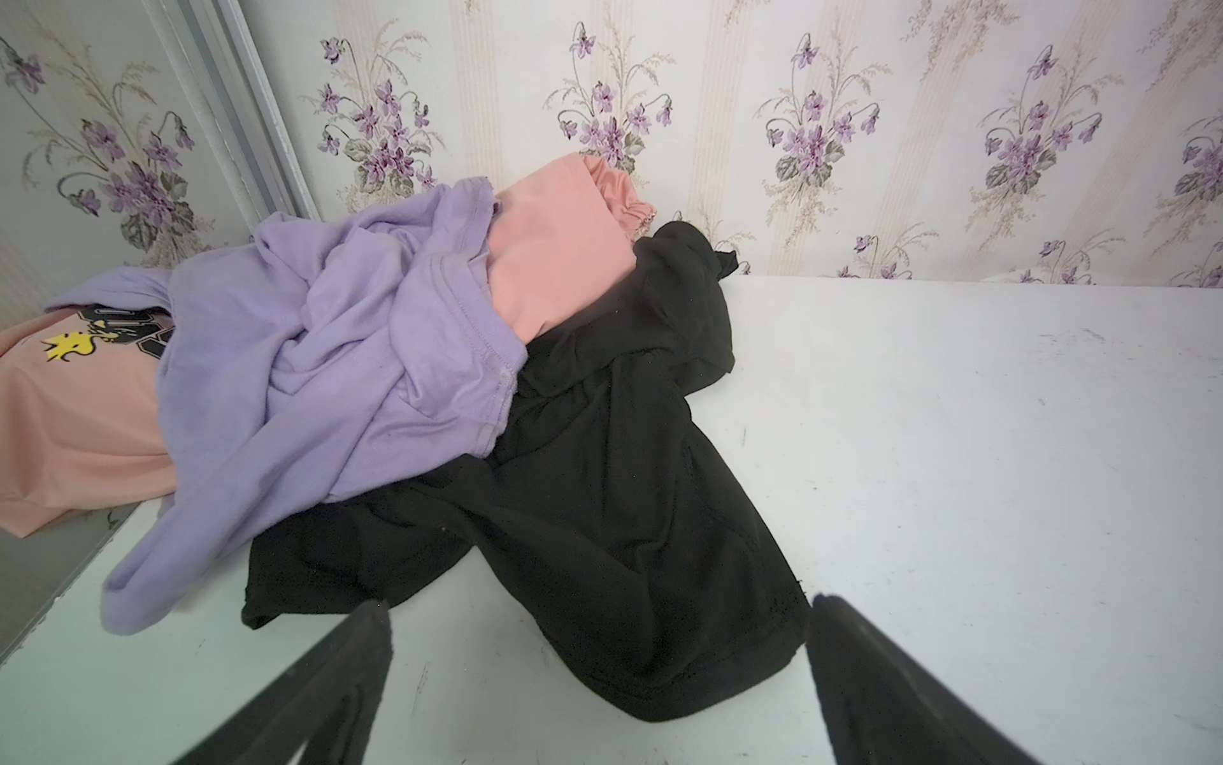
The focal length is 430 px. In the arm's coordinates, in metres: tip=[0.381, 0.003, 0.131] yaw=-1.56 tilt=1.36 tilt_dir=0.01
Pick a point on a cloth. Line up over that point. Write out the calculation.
Cloth: pixel (605, 511)
Going straight down, the gripper lands: below the image
Gap right in the image ≈ 0.003 m
Gap up in the image ≈ 0.104 m
Image right, in the arm's axes = (cos(yaw), sin(yaw)) = (cos(-1.56), sin(-1.56)) = (0.011, -1.000)
Image up, in the arm's axes = (-sin(yaw), cos(yaw)) = (1.000, 0.011)
Move = gap right × image right + gap up × image up = 0.003 × (0.011, -1.000) + 0.104 × (1.000, 0.011) = (0.104, -0.002) m
Goal = tip + move = (0.381, 0.003) + (0.104, -0.002) = (0.485, 0.001) m
Distance to move = √(0.104² + (-0.002)²) = 0.104 m
Lined up before moving (within 0.02 m)? 0.104 ≥ 0.02, so no
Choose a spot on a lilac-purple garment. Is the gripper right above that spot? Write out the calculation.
Lilac-purple garment: pixel (337, 373)
Going straight down, the gripper lands: below the image
Gap right in the image ≈ -0.144 m
Gap up in the image ≈ 0.148 m
Image right, in the arm's axes = (cos(yaw), sin(yaw)) = (cos(-1.56), sin(-1.56)) = (0.011, -1.000)
Image up, in the arm's axes = (-sin(yaw), cos(yaw)) = (1.000, 0.011)
Move = gap right × image right + gap up × image up = -0.144 × (0.011, -1.000) + 0.148 × (1.000, 0.011) = (0.146, 0.146) m
Goal = tip + move = (0.381, 0.003) + (0.146, 0.146) = (0.527, 0.149) m
Distance to move = √(0.146² + 0.146²) = 0.206 m
Lined up (within 0.02 m)? 0.206 ≥ 0.02, so no
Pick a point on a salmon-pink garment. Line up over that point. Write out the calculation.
Salmon-pink garment: pixel (571, 218)
Going straight down, the gripper lands: below the image
Gap right in the image ≈ -0.022 m
Gap up in the image ≈ 0.310 m
Image right, in the arm's axes = (cos(yaw), sin(yaw)) = (cos(-1.56), sin(-1.56)) = (0.011, -1.000)
Image up, in the arm's axes = (-sin(yaw), cos(yaw)) = (1.000, 0.011)
Move = gap right × image right + gap up × image up = -0.022 × (0.011, -1.000) + 0.310 × (1.000, 0.011) = (0.310, 0.025) m
Goal = tip + move = (0.381, 0.003) + (0.310, 0.025) = (0.691, 0.028) m
Distance to move = √(0.310² + 0.025²) = 0.311 m
Lined up before moving (within 0.02 m)? 0.311 ≥ 0.02, so no
